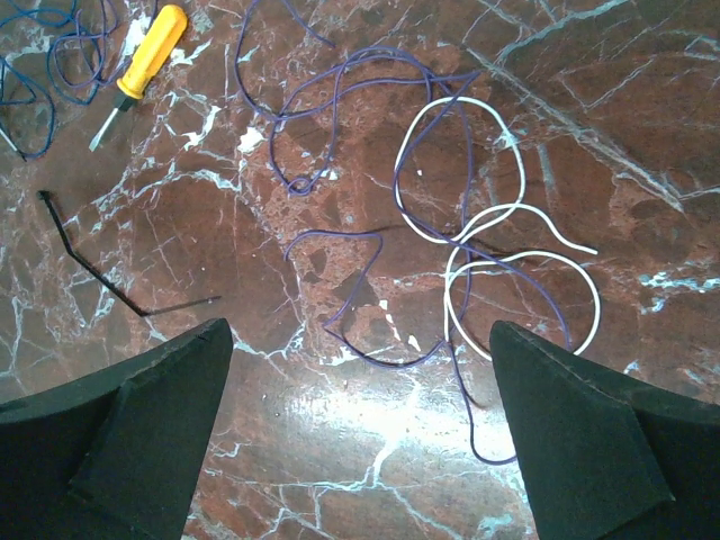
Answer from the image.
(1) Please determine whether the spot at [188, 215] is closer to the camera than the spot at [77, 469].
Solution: no
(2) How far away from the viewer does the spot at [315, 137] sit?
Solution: 0.286 m
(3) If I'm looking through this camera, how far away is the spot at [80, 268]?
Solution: 0.391 m
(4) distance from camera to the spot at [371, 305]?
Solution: 0.282 m
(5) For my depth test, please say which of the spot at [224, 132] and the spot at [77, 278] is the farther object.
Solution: the spot at [77, 278]
